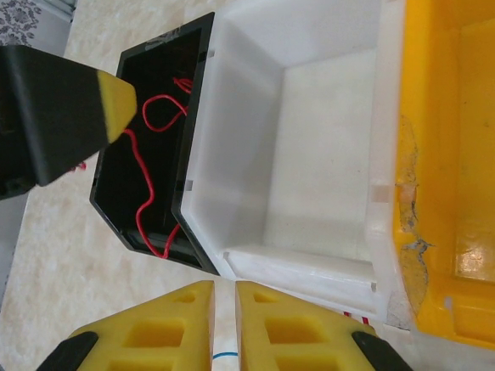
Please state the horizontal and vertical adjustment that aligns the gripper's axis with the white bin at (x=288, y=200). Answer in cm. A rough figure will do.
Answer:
right: 5 and down: 5
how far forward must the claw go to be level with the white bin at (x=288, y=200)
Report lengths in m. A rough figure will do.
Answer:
0.14
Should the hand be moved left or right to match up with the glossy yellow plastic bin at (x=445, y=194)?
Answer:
right
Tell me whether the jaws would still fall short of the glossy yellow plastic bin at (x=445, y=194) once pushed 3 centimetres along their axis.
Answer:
Yes.
